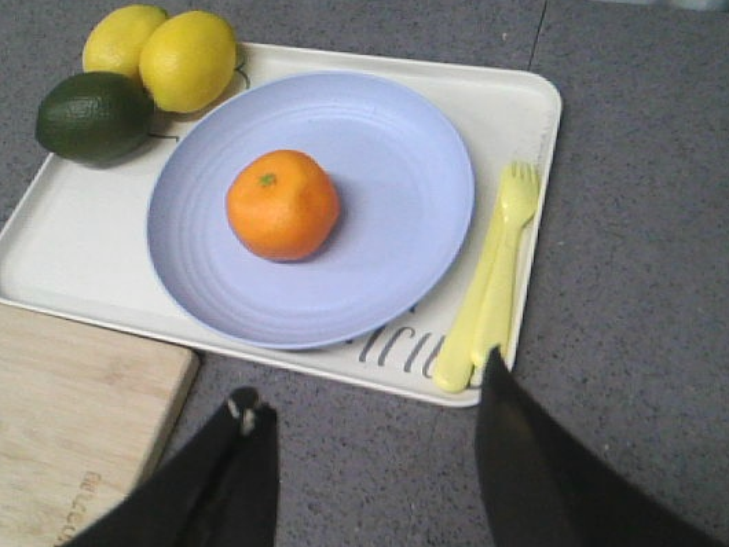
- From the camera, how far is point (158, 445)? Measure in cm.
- Point (158, 445) lies at roughly 41.5 cm from the camera.
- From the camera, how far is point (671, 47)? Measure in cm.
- Point (671, 47) lies at roughly 52.3 cm from the camera.
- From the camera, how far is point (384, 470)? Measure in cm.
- Point (384, 470) lies at roughly 39.6 cm from the camera.
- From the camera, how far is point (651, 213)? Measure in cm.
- Point (651, 213) lies at roughly 45.5 cm from the camera.
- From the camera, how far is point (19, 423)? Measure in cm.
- Point (19, 423) lies at roughly 42.9 cm from the camera.
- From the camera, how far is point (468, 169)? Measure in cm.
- Point (468, 169) lies at roughly 46.0 cm from the camera.
